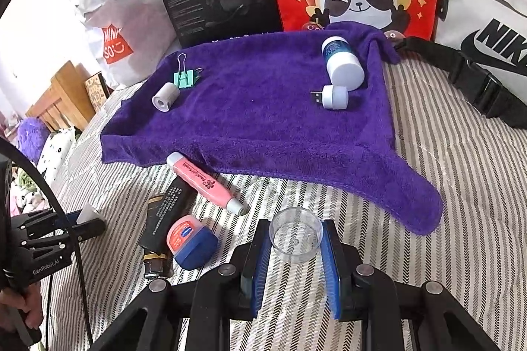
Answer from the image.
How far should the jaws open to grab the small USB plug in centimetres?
roughly 2.3 centimetres

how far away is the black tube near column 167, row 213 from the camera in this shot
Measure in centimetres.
roughly 16.3 centimetres

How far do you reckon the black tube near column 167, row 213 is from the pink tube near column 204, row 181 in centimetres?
roughly 4.2 centimetres

